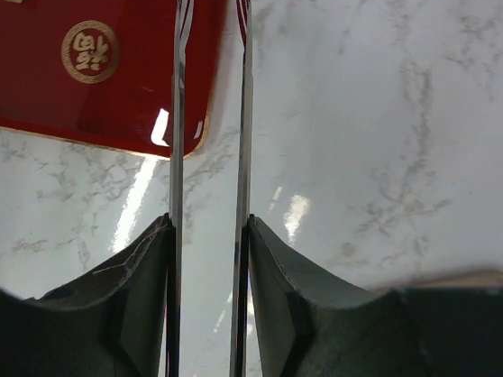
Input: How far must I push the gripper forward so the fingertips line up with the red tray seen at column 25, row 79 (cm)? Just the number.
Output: 20.3
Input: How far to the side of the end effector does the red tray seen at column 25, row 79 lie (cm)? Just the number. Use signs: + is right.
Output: -17.3
